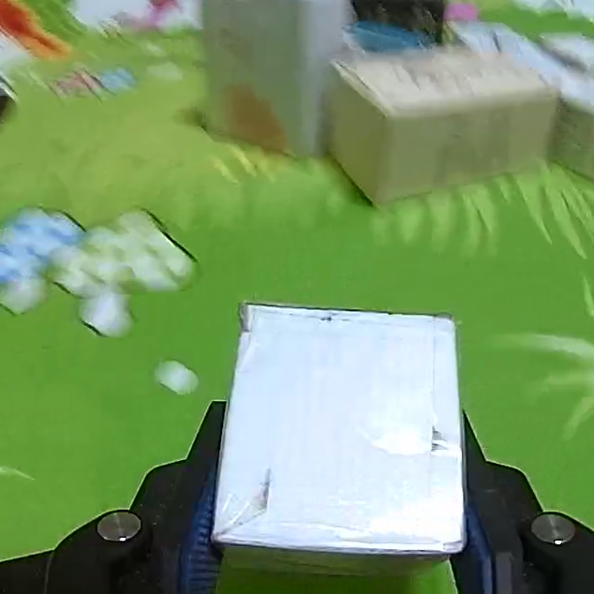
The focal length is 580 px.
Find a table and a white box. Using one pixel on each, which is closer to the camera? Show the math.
Table: pixel (435, 274), depth: about 22.4 cm
White box: pixel (343, 433), depth: about 9.4 cm
Compare the depths: 9.4 < 22.4
Closer to the camera: white box
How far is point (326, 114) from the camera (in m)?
0.271
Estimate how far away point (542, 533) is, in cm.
7.8
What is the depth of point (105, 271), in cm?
21.9
